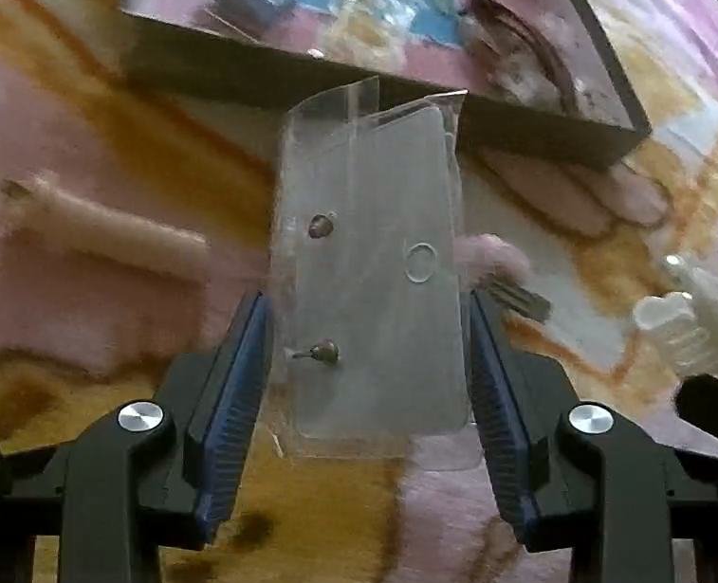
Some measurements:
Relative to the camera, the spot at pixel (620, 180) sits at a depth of 34 cm.
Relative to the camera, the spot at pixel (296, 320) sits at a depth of 11 cm.
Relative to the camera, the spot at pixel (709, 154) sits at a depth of 42 cm.
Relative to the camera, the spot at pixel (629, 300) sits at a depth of 29 cm.
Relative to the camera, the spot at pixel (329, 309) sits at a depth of 11 cm.
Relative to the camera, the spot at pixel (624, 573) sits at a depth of 6 cm.
